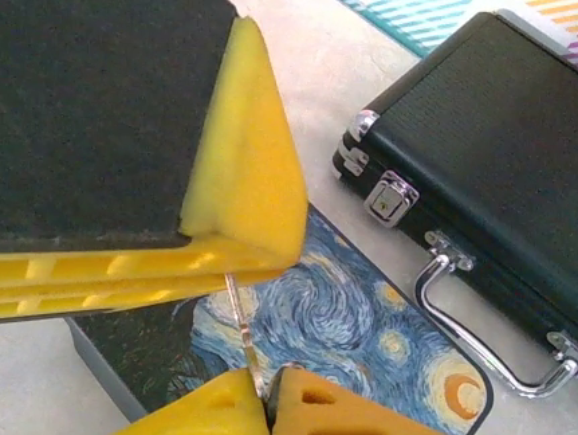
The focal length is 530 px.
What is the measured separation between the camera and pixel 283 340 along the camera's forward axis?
23.5 cm

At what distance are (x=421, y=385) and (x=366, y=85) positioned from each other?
0.28 m

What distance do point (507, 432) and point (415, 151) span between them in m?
0.18

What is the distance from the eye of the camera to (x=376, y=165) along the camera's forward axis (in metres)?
0.34

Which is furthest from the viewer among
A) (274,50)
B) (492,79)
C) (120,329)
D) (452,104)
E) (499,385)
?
(274,50)

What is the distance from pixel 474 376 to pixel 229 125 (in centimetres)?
22.1

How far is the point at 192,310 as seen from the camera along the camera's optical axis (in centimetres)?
23.1

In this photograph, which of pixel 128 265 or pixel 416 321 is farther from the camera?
pixel 416 321

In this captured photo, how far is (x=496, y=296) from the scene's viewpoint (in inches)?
13.53

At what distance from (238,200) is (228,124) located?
0.033ft

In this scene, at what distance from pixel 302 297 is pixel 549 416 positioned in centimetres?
19.5

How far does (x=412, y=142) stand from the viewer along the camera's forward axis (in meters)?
0.33

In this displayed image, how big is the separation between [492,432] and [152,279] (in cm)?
29.9

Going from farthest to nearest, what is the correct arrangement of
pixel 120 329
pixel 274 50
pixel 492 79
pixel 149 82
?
pixel 274 50, pixel 492 79, pixel 120 329, pixel 149 82

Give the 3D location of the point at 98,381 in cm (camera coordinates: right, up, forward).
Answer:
(-10.1, -8.7, 27.5)

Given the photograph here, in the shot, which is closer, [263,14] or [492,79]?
[492,79]

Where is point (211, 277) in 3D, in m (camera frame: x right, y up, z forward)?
(-0.013, -0.010, 0.086)

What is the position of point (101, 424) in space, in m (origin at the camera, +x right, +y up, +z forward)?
(-0.096, -0.106, 0.265)

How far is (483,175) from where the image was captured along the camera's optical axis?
0.33 metres

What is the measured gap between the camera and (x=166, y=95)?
64 millimetres

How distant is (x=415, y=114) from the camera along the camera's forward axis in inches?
13.68

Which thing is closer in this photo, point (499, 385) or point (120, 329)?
point (120, 329)

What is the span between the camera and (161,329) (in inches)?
8.79
